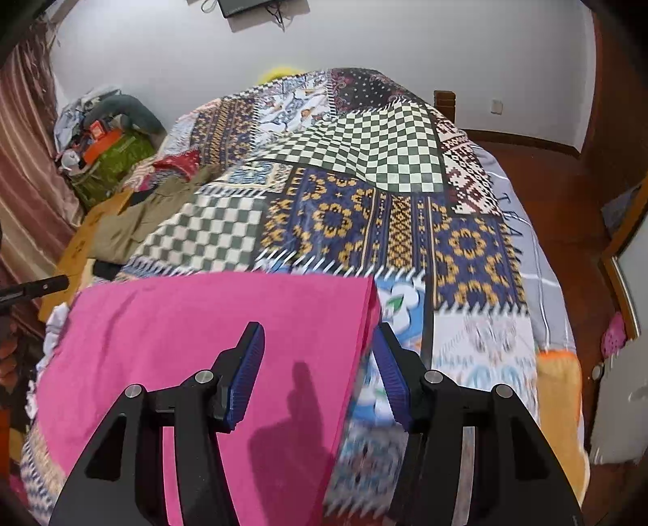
What is the distance between the camera and the patchwork bed seen at column 405, row 226, in centimeters? Tell me briefly. Write n/a for anything that's not in the picture.
Estimated at 26.6 centimetres.
